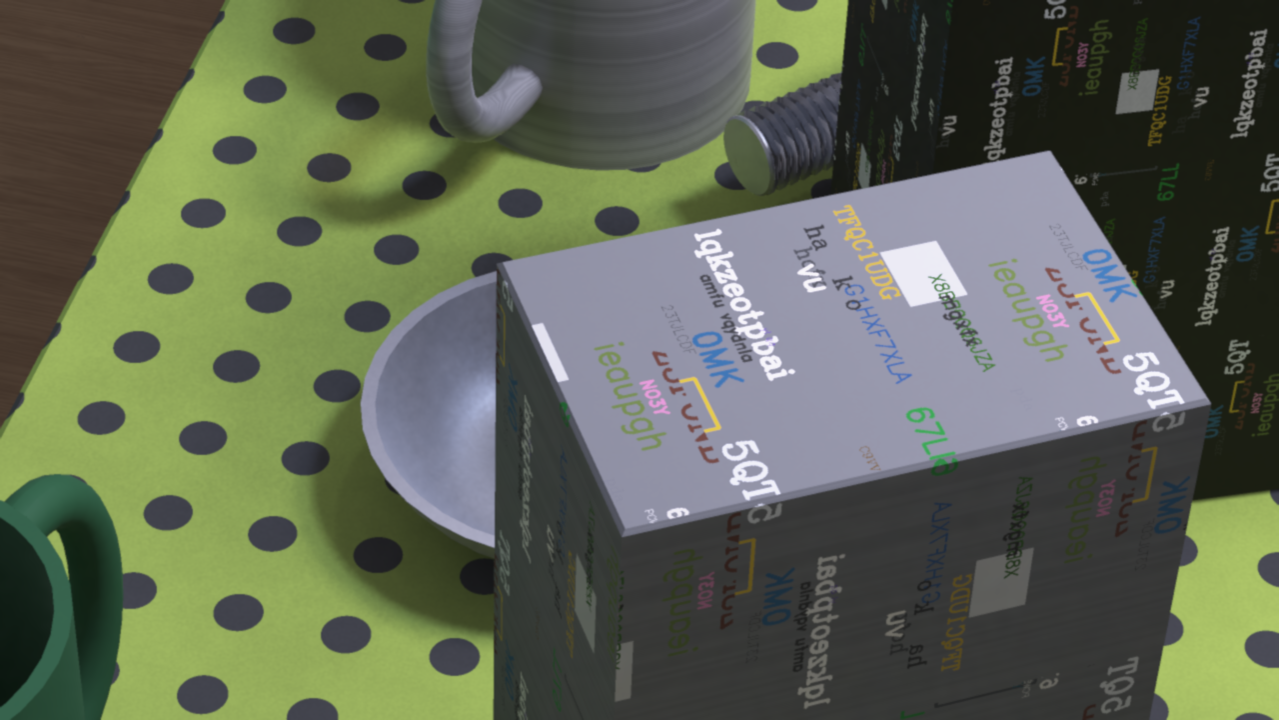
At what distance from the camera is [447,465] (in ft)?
2.562

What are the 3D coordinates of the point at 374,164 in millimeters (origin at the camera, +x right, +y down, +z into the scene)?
(-62, -46, 859)

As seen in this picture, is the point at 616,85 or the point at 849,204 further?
the point at 616,85

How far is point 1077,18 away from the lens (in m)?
0.685

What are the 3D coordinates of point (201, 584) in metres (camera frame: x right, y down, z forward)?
(-0.091, 0.046, 0.761)

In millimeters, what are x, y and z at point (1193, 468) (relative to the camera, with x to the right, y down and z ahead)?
(89, 17, 591)

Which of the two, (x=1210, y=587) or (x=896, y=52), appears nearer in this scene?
(x=896, y=52)

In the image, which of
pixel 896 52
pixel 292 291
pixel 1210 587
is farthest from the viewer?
pixel 292 291

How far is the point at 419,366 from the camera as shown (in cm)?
78.6

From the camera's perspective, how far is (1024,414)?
578 millimetres

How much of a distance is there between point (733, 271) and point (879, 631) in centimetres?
6.3

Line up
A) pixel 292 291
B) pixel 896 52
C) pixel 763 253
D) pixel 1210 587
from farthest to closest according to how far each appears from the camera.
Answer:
pixel 292 291
pixel 1210 587
pixel 896 52
pixel 763 253

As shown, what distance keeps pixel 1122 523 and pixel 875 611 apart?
0.141ft

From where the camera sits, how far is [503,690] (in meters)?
0.665

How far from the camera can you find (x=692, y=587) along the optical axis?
22.46 inches

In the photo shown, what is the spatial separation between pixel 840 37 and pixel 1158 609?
0.311 m

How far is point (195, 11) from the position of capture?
2169mm

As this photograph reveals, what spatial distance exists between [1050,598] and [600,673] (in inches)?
2.98

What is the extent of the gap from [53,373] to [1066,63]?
0.802 feet

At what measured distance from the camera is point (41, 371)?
0.805 meters

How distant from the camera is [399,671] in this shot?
746 millimetres

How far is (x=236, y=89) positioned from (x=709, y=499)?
1.126ft
